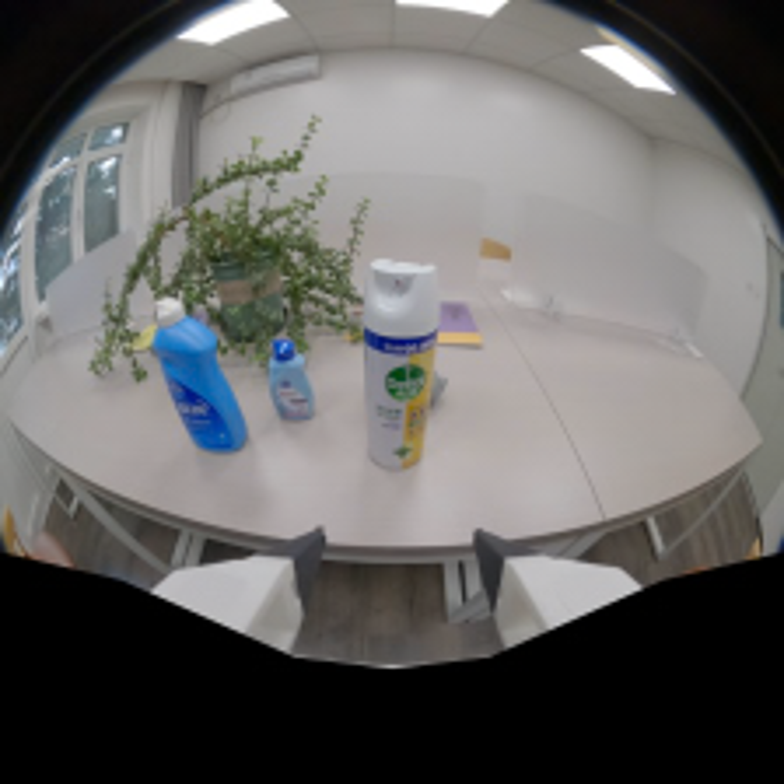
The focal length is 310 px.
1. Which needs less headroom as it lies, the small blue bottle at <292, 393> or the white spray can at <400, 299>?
small blue bottle
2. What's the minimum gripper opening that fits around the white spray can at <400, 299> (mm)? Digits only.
56
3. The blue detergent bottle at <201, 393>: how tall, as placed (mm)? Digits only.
188
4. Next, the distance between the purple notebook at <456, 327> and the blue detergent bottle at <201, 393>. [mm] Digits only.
482
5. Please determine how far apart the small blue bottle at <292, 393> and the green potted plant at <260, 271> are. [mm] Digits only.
257
